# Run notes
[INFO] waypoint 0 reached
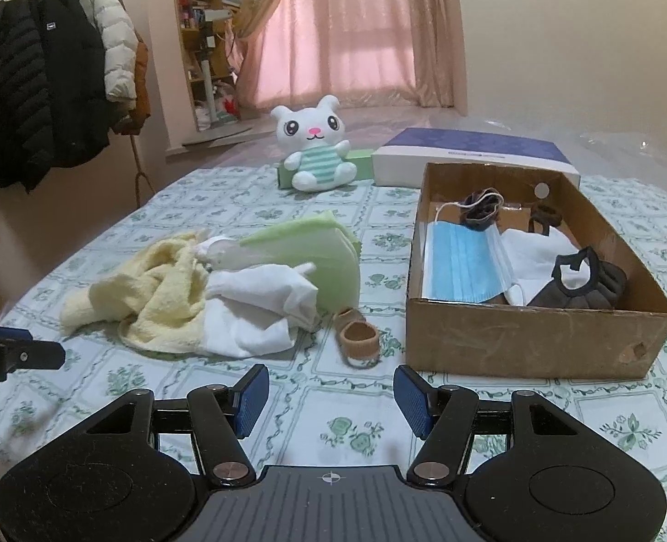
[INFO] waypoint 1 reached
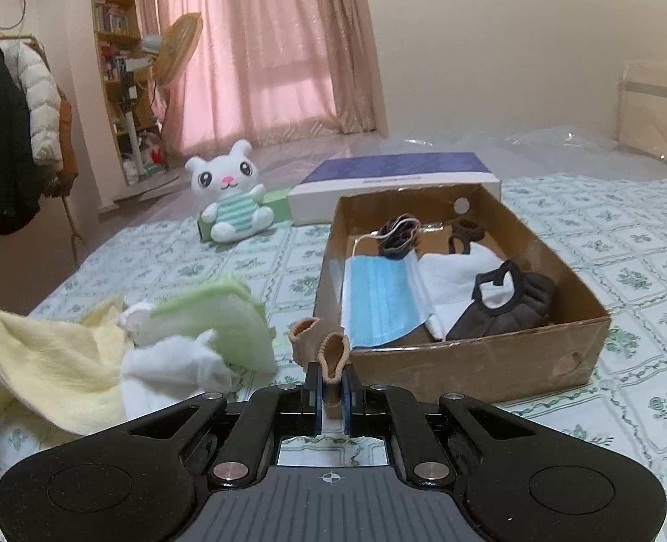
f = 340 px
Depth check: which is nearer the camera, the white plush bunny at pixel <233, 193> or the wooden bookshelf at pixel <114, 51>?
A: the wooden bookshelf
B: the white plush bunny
B: the white plush bunny
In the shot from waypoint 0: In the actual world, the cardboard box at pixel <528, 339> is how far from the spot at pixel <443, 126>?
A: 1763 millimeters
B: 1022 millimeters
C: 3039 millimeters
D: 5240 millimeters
B: 1022 millimeters
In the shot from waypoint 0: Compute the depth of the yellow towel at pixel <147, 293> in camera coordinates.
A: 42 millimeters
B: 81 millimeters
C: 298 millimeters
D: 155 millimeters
C: 298 millimeters
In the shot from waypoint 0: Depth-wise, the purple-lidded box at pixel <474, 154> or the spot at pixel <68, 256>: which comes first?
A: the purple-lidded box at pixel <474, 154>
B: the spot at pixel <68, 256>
A: the purple-lidded box at pixel <474, 154>
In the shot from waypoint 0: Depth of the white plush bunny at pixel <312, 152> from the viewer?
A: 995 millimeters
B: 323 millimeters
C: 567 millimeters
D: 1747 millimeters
C: 567 millimeters
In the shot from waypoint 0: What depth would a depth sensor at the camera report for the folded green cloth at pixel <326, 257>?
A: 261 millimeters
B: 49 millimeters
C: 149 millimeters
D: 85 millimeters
A: 261 millimeters
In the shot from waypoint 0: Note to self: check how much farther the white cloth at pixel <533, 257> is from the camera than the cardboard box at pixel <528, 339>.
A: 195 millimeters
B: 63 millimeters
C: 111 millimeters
C: 111 millimeters
